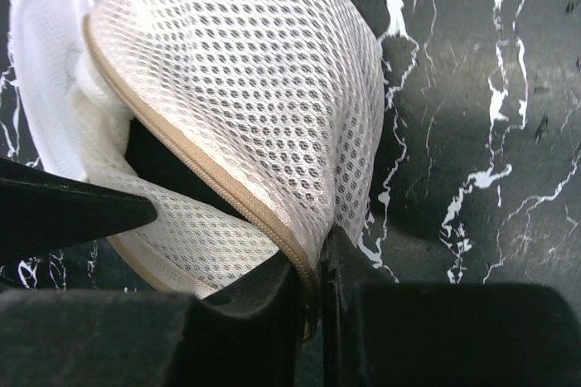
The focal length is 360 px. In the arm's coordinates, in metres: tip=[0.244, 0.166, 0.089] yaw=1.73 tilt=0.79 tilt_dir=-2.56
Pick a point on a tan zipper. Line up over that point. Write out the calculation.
Tan zipper: pixel (254, 210)
Going straight down, the gripper lands at: (367, 199)
Offset right in the image ≈ -0.001 m
Offset up in the image ≈ 0.019 m, after correcting for the viewing angle (in raw pixels, the point is below the landing spot)
Image right, in the arm's axes = (cos(yaw), sin(yaw)) = (cos(1.73), sin(1.73)) = (-0.159, 0.987)
Image up, in the arm's axes = (-sin(yaw), cos(yaw)) = (-0.987, -0.159)
Move = offset right * image right + offset up * image up = -0.001 * (-0.159, 0.987) + 0.019 * (-0.987, -0.159) = (-0.019, -0.004) m
Target = tip + move = (0.244, 0.166) + (-0.019, -0.004) = (0.225, 0.162) m
Length of the move = sqrt((-0.019)^2 + (-0.004)^2) = 0.019 m
Lined up to begin with (within 0.02 m)? 0.019 < 0.02, so yes
